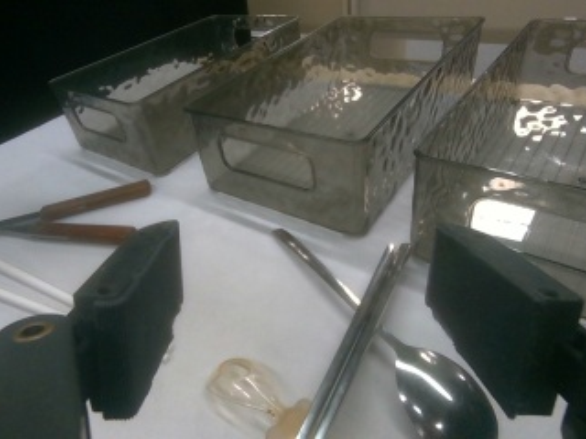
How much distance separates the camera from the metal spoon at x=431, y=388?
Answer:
18.7 cm
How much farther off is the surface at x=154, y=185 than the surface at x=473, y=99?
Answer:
8.8 cm
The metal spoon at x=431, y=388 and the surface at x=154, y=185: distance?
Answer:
28.4 cm
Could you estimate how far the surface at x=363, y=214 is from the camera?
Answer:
26.9 cm
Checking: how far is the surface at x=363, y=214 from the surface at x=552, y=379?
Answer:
20.8 cm
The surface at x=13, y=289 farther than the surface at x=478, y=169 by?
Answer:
7.8 cm
